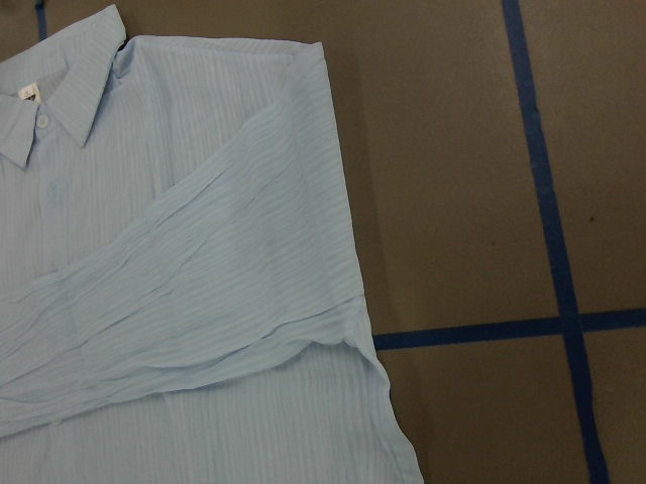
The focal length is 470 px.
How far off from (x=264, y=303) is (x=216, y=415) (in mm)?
87

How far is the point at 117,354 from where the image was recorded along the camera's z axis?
35.6 cm

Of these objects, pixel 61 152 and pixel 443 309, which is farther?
pixel 61 152

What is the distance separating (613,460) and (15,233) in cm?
47.8

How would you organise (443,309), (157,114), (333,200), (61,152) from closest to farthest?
1. (443,309)
2. (333,200)
3. (157,114)
4. (61,152)

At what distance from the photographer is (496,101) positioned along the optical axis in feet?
0.955

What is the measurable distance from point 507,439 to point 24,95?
0.488 meters

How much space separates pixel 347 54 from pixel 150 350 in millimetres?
259

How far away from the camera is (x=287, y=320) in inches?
12.32

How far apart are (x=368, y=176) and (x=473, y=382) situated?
144 millimetres

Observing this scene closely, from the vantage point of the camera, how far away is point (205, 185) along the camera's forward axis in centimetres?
35.3

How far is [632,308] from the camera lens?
25.3cm

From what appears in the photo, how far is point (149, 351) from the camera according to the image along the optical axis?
0.347m

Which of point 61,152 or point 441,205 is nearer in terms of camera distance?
point 441,205

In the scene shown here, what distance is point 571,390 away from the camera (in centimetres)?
25.7

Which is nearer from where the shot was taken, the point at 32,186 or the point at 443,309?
the point at 443,309

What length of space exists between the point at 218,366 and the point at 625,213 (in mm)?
273

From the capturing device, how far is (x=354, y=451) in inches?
11.49

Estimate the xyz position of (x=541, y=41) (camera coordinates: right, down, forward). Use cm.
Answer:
(13.4, -12.2, 28.6)

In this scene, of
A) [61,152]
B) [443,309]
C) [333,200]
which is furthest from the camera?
[61,152]

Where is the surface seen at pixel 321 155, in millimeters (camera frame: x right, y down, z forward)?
(-2, -57, 312)

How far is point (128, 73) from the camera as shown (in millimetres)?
388

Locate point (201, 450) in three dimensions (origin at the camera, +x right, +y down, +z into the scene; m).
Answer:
(-0.086, 0.147, 0.327)
